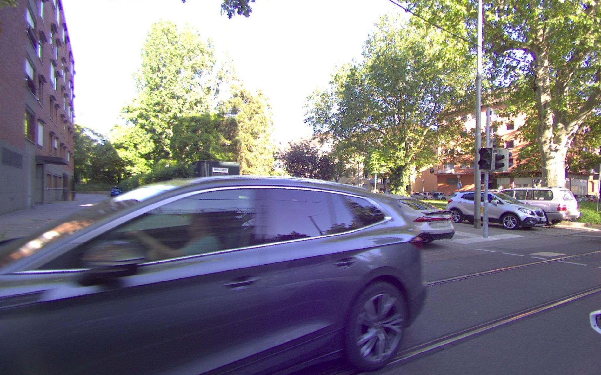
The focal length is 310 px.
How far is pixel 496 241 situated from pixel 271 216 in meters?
9.59

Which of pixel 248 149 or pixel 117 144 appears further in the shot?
pixel 117 144

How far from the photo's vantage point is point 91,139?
75.2m

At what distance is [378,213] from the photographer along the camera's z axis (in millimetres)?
3015

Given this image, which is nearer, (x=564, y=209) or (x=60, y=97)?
(x=564, y=209)

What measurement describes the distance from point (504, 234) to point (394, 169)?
3074 centimetres

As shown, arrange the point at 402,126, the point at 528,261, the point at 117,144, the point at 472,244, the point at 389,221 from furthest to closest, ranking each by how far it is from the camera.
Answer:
the point at 117,144
the point at 402,126
the point at 472,244
the point at 528,261
the point at 389,221

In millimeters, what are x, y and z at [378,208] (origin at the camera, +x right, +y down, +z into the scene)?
(760, 193, 3052)

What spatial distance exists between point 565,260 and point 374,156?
20.2 meters

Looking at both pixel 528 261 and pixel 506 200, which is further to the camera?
pixel 506 200

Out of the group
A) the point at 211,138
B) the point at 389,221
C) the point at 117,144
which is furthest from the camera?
the point at 117,144

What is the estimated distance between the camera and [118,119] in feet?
229

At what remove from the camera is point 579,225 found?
14.5 metres

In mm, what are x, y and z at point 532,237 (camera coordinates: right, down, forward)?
(7996, 1659, 10721)

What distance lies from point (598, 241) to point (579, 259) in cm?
412

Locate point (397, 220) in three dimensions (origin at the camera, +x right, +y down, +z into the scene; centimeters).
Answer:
(97, 32, 310)

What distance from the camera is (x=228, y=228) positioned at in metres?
3.53

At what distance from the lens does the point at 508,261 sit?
6770 millimetres

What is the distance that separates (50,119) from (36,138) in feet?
26.1

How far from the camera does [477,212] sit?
45.0ft

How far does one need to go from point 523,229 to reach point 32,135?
95.8 ft

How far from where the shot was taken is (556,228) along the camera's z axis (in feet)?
43.0

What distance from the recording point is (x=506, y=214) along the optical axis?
13858 millimetres
